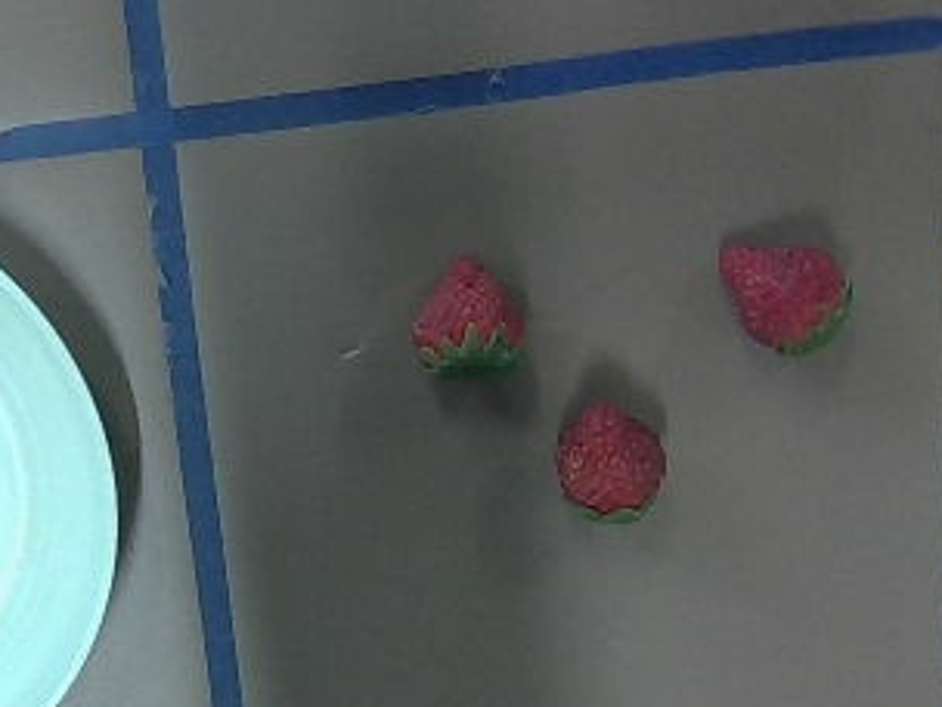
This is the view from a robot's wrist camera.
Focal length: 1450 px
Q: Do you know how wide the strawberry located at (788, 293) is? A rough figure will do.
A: ~3 cm.
